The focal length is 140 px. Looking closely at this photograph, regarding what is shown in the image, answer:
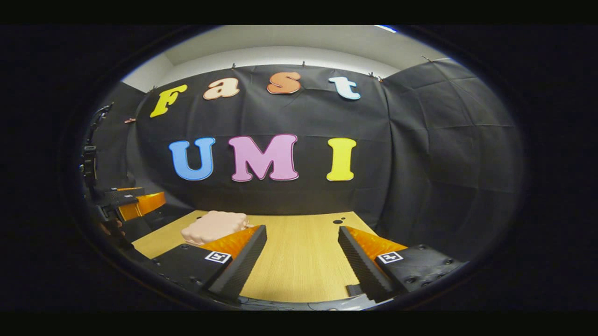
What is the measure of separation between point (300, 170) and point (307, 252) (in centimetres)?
46.4

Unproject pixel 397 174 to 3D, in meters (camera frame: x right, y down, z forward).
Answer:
(0.655, -0.037, 0.765)

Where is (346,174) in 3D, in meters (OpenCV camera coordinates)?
(0.272, -0.032, 0.789)

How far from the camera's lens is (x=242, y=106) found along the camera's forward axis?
24.41 inches

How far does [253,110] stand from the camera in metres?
0.633

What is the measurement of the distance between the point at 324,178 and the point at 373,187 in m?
0.360

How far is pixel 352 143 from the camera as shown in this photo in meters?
0.737

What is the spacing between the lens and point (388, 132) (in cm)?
74.3

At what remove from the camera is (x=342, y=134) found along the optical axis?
72.1 cm

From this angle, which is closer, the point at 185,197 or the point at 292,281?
the point at 292,281

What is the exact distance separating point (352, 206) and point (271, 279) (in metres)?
0.716

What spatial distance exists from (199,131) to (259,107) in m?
0.396

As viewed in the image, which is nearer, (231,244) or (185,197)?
(231,244)

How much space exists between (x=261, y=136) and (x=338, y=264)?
74.0cm

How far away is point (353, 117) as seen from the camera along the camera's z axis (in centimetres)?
70.0

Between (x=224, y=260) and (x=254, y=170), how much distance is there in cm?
69.6

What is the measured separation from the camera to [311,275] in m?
0.351

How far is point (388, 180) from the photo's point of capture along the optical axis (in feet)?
2.746

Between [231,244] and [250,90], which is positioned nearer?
[231,244]

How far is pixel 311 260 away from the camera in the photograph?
0.441 meters

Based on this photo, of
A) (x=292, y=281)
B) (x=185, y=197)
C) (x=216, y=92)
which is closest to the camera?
(x=292, y=281)

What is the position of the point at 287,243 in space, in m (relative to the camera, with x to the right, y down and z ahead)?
(-0.053, 0.318, 0.557)

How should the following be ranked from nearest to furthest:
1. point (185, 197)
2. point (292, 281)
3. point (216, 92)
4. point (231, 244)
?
point (231, 244) < point (292, 281) < point (216, 92) < point (185, 197)
